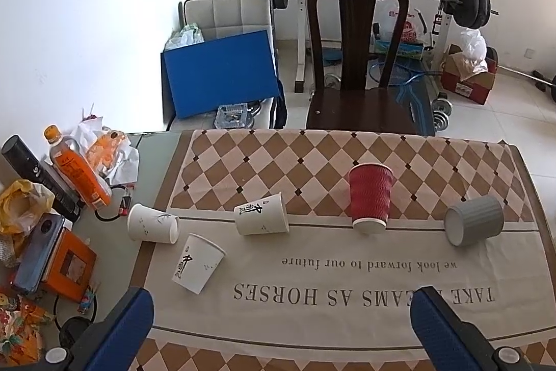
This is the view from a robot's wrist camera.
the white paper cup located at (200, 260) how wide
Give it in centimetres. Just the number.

6.1

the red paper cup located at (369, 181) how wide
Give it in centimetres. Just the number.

7.4

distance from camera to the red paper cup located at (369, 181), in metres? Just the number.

0.550

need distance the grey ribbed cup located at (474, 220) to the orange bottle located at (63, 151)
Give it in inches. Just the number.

30.5

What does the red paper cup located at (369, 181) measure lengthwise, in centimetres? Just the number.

12.7

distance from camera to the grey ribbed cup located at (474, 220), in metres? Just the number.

0.482

